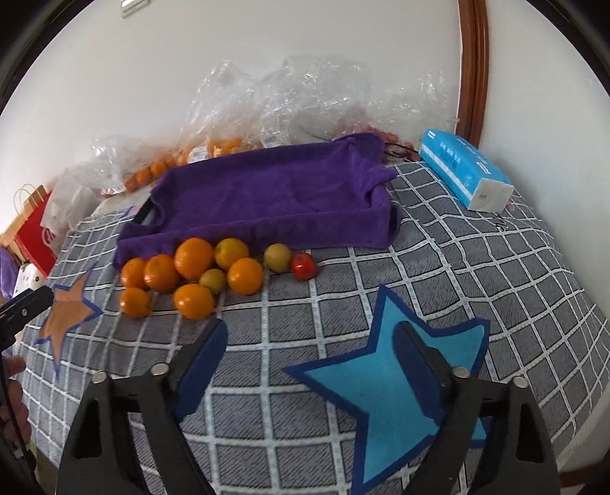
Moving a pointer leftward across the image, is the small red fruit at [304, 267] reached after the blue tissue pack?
Yes.
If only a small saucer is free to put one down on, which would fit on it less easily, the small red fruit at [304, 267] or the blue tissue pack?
The blue tissue pack.
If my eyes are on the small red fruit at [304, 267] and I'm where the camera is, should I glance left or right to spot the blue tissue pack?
Right.
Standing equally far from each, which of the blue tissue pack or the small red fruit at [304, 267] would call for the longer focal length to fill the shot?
The small red fruit.
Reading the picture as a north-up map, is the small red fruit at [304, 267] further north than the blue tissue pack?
No.
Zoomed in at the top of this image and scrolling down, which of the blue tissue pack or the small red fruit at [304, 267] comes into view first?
The blue tissue pack.
